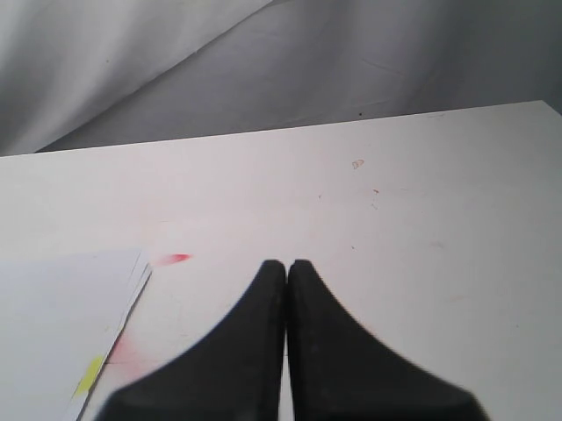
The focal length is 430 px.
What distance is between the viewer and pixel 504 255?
38.8 cm

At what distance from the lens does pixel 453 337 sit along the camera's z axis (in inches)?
12.77

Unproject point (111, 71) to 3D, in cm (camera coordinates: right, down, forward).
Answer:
(-34.5, -25.1, 89.4)

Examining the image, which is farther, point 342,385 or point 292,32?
point 292,32

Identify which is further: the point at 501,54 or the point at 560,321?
the point at 501,54

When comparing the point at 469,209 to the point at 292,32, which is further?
the point at 292,32

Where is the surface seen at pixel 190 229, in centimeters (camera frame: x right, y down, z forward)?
(-9.8, 3.9, 47.7)

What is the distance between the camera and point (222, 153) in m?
0.617

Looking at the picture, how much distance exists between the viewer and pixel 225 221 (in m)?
0.481

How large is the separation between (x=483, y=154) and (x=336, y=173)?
0.180 meters

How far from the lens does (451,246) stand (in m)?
0.405

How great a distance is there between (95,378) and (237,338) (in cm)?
31.0

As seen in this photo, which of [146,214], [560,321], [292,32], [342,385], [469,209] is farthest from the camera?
[292,32]

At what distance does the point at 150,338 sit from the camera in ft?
1.176

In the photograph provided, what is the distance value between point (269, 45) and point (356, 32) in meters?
0.176

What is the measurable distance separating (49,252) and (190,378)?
0.477 metres

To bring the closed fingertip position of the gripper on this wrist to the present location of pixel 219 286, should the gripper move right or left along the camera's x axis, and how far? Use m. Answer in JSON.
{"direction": "left", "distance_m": 0.058}

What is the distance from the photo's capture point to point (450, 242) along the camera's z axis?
410 mm

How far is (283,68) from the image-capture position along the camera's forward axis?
900 mm

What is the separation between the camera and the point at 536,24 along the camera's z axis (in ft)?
2.747

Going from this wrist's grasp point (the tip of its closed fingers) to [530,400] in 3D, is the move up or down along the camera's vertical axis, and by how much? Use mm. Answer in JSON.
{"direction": "down", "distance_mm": 98}

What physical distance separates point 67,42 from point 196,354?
3.116 ft

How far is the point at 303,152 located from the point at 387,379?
21.23 inches

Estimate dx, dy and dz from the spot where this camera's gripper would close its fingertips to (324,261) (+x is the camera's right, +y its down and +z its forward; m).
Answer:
(0.040, 0.030, 0.288)

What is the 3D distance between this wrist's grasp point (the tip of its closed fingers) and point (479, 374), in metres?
0.239

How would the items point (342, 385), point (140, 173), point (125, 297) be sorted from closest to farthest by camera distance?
point (342, 385)
point (125, 297)
point (140, 173)

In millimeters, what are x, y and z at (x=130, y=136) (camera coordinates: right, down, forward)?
(-338, -130, 981)
